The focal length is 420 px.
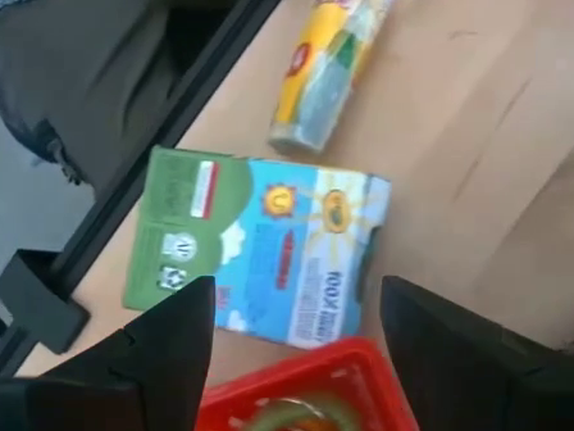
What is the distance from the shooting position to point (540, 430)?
5.5 centimetres

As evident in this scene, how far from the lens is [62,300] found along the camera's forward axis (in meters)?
0.216

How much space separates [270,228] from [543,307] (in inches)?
4.57

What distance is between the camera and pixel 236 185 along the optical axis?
181mm

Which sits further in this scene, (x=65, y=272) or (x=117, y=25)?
(x=117, y=25)

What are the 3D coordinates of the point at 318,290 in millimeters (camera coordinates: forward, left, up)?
(165, -12, -30)

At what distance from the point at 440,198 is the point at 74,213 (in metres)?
1.267

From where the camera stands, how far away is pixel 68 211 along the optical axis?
1.239 meters

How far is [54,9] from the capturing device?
0.530 meters

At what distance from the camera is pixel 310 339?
162 mm

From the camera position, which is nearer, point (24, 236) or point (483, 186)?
point (483, 186)

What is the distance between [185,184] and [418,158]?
0.351ft

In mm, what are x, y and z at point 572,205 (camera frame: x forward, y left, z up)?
(175, -118, 4)

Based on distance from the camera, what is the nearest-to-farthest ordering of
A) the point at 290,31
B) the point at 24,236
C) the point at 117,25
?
the point at 290,31
the point at 117,25
the point at 24,236

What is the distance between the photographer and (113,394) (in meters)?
0.048

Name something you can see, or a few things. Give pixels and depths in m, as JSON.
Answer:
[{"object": "crayon box", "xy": [259, 246], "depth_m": 0.174}]

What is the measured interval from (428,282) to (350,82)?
0.094 metres

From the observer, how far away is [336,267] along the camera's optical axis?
16.6cm
